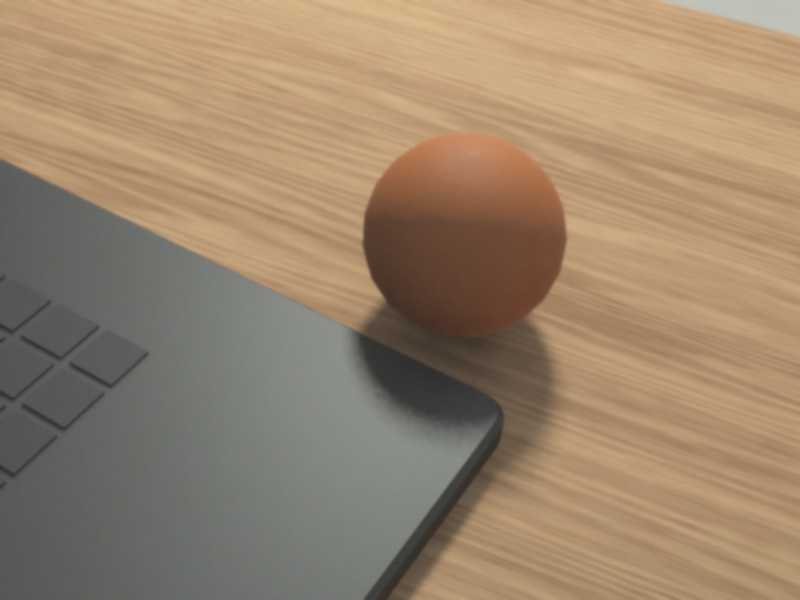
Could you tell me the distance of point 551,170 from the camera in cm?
44.3

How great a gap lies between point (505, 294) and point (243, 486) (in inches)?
3.62

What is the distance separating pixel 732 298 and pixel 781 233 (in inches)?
1.69

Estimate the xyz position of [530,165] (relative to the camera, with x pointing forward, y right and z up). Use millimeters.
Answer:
(350, 38, 40)

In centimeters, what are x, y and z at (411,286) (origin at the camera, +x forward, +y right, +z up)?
(34.4, 0.3, 0.4)

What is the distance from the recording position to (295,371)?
34.7 centimetres

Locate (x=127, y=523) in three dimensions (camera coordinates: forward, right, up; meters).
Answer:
(0.306, -0.070, -0.057)

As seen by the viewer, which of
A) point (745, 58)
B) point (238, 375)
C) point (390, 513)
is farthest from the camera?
point (745, 58)

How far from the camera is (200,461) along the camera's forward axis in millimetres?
321

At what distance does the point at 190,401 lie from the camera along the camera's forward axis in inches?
13.25

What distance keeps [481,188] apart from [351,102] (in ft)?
0.476

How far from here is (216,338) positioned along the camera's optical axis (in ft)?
1.164

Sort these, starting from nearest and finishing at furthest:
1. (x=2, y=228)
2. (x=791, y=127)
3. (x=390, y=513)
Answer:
(x=390, y=513), (x=2, y=228), (x=791, y=127)

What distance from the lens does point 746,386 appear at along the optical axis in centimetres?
37.0

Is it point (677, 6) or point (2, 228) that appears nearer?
point (2, 228)

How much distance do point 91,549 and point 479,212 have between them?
5.41 inches

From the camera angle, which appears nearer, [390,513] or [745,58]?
[390,513]

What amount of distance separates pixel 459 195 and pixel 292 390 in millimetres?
73

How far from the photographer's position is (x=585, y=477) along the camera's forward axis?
0.340 meters

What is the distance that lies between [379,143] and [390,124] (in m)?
0.013

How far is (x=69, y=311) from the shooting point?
1.174 feet

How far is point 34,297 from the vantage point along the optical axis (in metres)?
0.361
